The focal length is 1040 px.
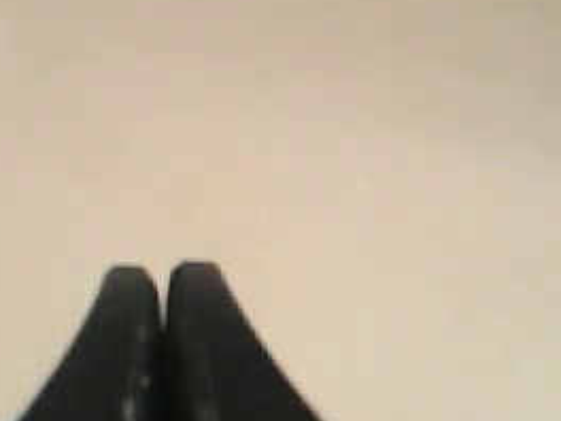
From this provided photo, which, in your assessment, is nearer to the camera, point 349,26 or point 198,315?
point 198,315

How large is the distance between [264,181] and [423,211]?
0.043 meters

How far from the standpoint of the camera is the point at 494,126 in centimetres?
27.4

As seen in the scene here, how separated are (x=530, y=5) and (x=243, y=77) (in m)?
0.078

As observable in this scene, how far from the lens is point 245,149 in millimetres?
289

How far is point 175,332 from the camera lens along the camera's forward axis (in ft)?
0.330

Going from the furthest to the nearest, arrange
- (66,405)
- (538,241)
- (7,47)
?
(7,47) → (538,241) → (66,405)

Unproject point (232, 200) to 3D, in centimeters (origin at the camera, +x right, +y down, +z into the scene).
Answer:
(-1.3, -0.3, 28.7)

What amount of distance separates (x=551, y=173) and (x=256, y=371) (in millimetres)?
188

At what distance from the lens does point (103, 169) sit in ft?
0.976

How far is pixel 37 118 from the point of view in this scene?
305 mm

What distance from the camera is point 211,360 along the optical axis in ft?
0.314

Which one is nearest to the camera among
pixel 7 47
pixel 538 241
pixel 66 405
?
pixel 66 405

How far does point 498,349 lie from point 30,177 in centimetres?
13.6

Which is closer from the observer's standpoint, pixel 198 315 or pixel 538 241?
pixel 198 315

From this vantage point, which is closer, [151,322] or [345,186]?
[151,322]

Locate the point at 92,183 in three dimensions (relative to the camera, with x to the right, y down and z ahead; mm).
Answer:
(-53, -7, 297)

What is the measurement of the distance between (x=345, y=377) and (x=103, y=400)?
186 mm

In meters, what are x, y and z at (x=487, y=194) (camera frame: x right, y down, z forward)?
(0.051, -0.005, 0.271)

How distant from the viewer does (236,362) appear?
9.6 centimetres

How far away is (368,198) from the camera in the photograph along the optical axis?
0.912 ft

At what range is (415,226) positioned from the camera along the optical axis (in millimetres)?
273
